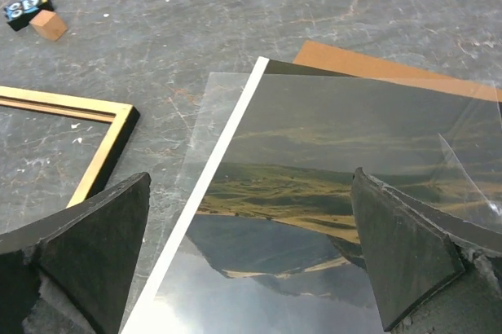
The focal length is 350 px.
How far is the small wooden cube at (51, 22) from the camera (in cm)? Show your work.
Real size: about 3.8 cm
Endpoints: (39, 34), (58, 16)
Size in the image = sqrt((58 - 39)^2 + (34 - 16)^2) = 26 px
Distance = focal length * real size / size in the image = 350 * 3.8 / 26 = 51.2 cm
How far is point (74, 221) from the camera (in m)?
0.09
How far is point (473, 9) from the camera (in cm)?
41.3
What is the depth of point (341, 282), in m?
0.28
